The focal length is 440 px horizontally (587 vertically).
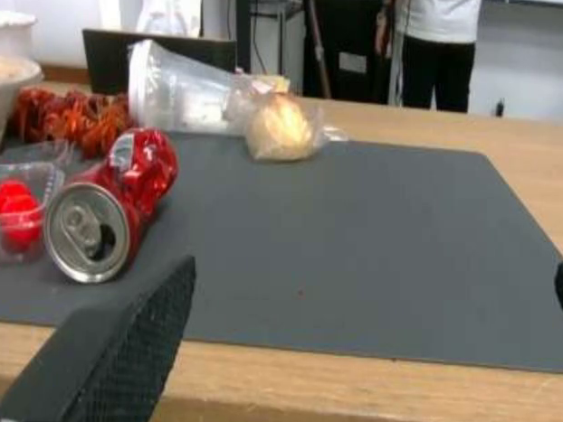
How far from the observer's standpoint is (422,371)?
0.763ft

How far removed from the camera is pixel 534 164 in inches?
21.46

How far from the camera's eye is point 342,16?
2.609 m

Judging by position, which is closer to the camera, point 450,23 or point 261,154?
point 261,154

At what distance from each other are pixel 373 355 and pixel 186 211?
0.218m

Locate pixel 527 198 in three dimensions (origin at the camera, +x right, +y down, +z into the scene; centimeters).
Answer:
(26.7, -1.1, 44.7)

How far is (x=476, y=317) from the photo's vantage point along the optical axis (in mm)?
271

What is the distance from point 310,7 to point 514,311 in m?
2.469

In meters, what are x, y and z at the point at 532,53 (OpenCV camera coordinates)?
(1.553, -0.736, 2.573)

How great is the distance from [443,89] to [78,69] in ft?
4.998

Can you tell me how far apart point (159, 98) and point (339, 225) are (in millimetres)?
278

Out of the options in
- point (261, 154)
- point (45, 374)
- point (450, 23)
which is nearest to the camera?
point (45, 374)

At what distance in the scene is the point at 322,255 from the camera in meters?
0.341

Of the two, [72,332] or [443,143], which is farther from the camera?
[443,143]

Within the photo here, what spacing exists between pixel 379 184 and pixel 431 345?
23.8 centimetres

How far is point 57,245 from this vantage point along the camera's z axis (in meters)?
0.298

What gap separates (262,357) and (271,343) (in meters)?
0.010

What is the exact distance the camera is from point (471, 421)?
202 mm

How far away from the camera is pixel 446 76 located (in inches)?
73.45

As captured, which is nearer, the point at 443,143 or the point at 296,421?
the point at 296,421

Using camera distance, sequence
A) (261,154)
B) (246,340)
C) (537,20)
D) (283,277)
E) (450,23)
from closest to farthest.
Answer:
(246,340) → (283,277) → (261,154) → (450,23) → (537,20)

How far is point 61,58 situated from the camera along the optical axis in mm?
841

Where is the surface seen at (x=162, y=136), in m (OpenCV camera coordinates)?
(-0.102, -0.048, 0.401)
